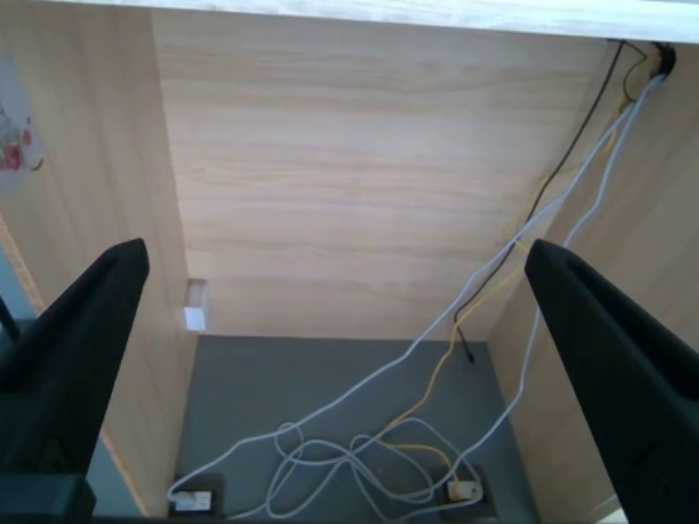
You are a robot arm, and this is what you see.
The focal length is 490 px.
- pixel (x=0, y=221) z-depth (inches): 13.3
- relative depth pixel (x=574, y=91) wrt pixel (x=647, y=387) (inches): 29.3
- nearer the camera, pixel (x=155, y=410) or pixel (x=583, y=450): pixel (x=155, y=410)
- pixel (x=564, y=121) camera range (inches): 34.3
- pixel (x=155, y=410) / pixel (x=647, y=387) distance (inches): 31.5
